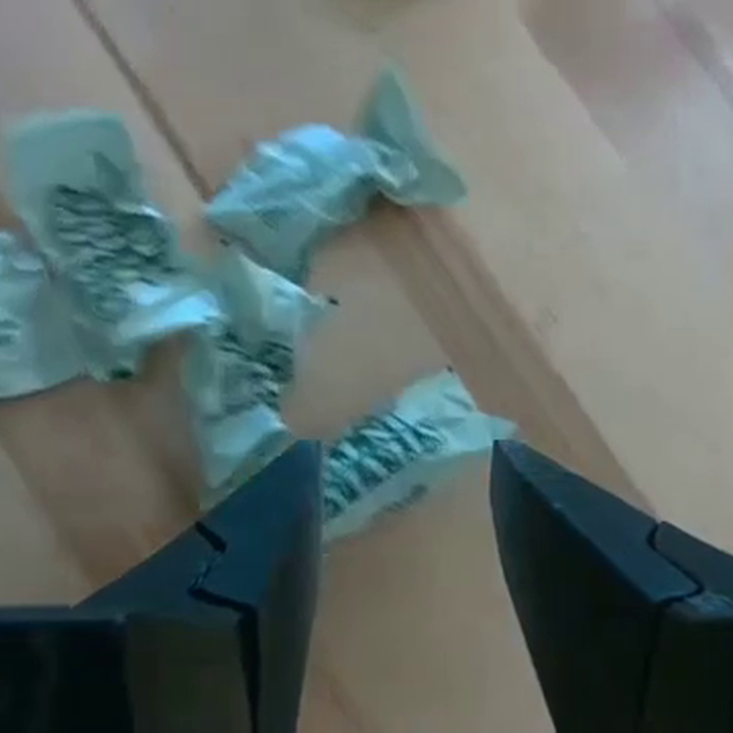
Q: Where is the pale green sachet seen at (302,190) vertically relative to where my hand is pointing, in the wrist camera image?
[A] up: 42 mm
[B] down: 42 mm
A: A
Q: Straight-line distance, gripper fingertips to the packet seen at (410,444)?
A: 12 mm
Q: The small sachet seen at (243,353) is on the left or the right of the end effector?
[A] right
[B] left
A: B
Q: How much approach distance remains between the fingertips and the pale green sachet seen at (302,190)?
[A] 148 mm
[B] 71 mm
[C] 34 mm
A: C
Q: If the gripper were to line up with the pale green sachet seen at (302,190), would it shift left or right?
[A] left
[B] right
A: A
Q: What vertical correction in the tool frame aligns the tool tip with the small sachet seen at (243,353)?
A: Up: 15 mm
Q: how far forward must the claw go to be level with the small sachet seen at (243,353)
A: 17 mm
